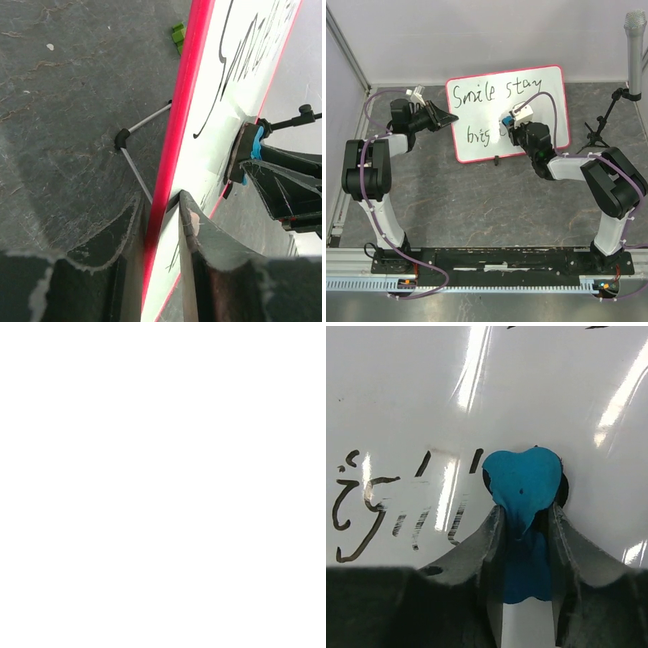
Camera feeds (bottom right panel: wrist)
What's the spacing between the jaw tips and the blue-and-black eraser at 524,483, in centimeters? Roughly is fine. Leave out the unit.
2

